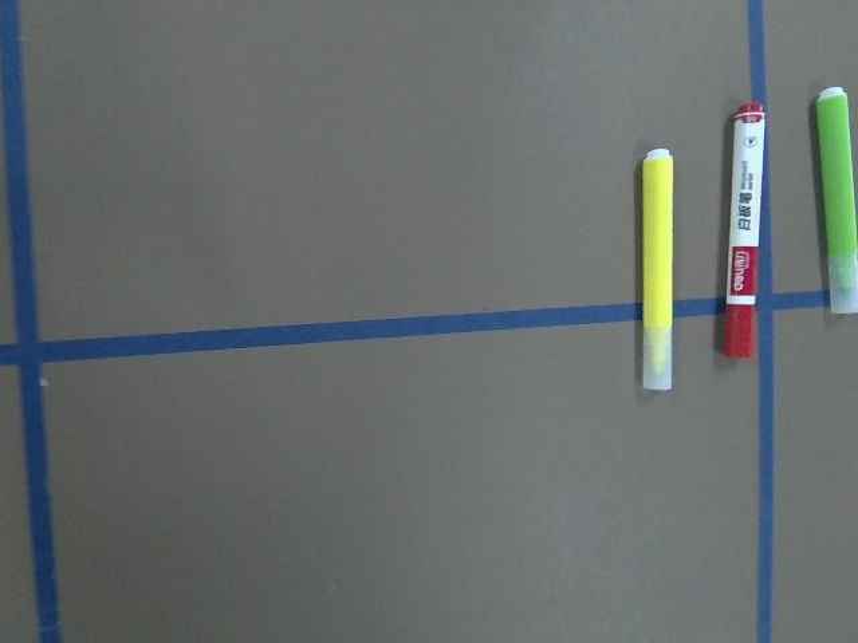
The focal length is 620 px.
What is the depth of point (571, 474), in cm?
34.2
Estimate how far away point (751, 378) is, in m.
0.357
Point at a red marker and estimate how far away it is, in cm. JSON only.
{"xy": [748, 126], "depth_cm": 32.9}
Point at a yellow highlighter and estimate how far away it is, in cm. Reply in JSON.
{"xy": [660, 161], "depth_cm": 32.1}
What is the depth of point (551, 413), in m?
0.337
